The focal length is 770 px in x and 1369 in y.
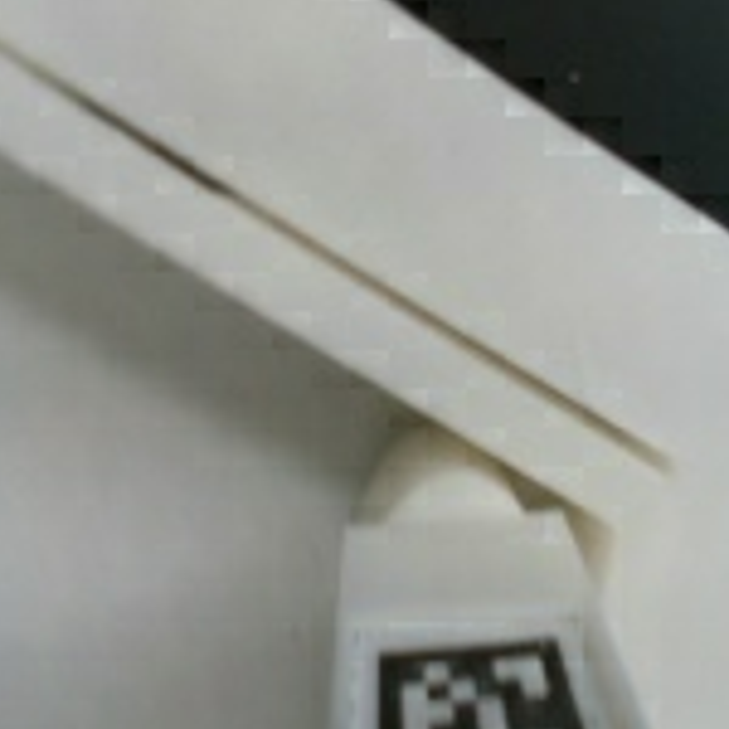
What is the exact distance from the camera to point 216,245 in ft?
0.36

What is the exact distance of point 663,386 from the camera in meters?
0.11

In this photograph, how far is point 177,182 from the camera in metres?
0.11

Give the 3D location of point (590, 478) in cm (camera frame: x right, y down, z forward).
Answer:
(3.4, 1.0, 11.2)

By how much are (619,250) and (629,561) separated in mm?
26

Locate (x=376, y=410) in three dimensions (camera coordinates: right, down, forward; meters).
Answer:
(0.002, 0.005, 0.137)

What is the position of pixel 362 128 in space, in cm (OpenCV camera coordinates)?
(0.0, -1.8, 10.8)

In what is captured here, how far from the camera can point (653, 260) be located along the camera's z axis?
0.360 feet

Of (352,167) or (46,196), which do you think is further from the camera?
(46,196)

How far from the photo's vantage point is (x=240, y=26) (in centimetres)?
10.7

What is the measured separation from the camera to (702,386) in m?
0.11

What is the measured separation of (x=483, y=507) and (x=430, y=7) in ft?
0.17

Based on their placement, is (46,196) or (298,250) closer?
(298,250)

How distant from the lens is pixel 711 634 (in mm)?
113

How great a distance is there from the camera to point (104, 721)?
0.14 metres

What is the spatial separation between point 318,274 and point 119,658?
6.0 centimetres

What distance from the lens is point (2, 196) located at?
0.13 m

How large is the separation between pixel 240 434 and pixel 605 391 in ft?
0.21

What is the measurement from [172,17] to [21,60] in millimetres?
20

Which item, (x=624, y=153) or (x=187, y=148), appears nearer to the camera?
(x=187, y=148)

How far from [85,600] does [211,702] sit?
0.02 m
